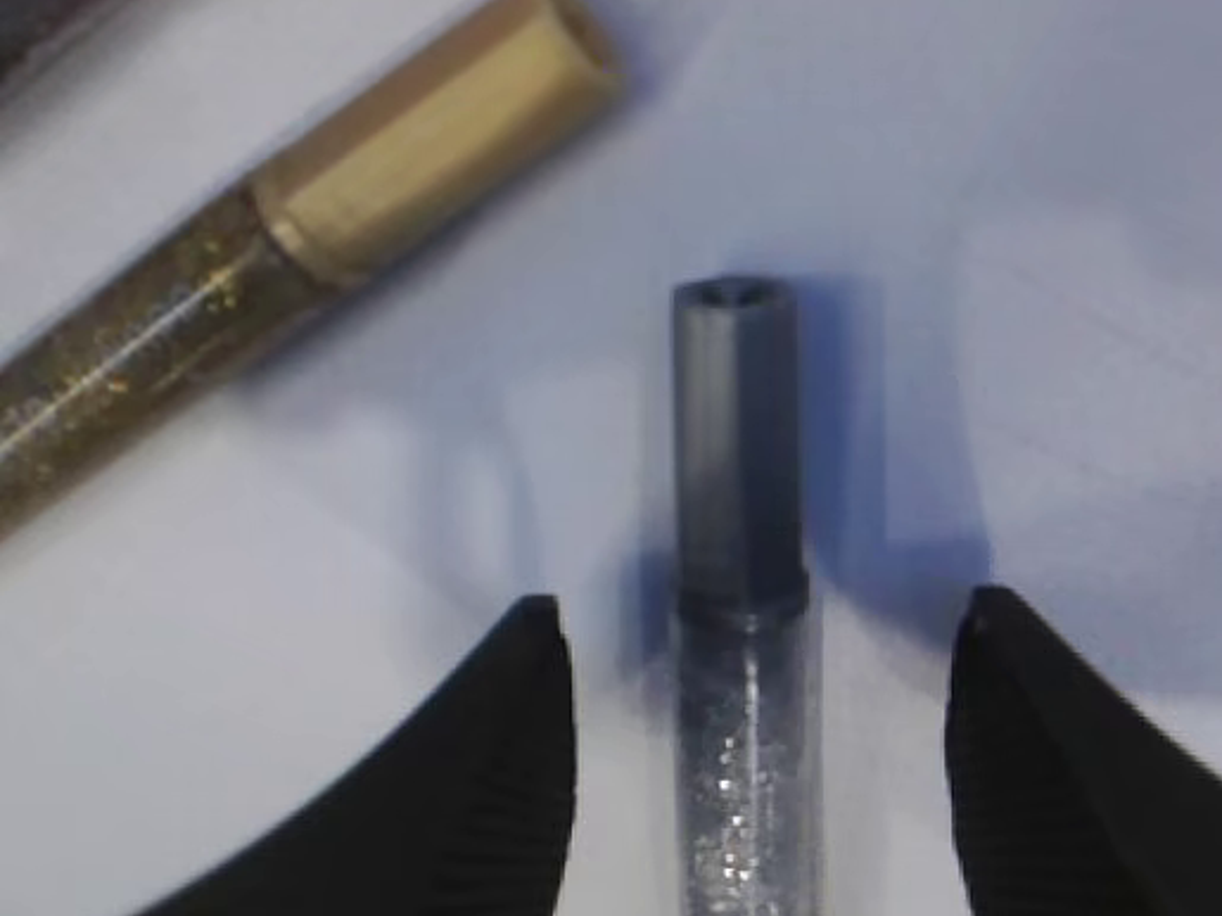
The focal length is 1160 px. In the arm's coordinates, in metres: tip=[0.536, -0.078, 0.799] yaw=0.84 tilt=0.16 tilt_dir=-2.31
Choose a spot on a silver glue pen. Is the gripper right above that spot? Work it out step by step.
Silver glue pen: pixel (739, 570)
Where the gripper would land: (753, 623)
Gap right in the image ≈ 0.000 m
Gap up in the image ≈ 0.011 m
Image right, in the arm's axes = (cos(yaw), sin(yaw)) = (cos(0.84), sin(0.84)) = (0.667, 0.745)
Image up, in the arm's axes = (-sin(yaw), cos(yaw)) = (-0.745, 0.667)
Move = gap right × image right + gap up × image up = 0.000 × (0.667, 0.745) + 0.011 × (-0.745, 0.667) = (-0.008, 0.007) m
New position = tip + move = (0.536, -0.078) + (-0.008, 0.007) = (0.528, -0.071) m
Length of the move = √((-0.008)² + 0.007²) = 0.011 m
Lined up (within 0.02 m)? 0.011 < 0.02, so yes
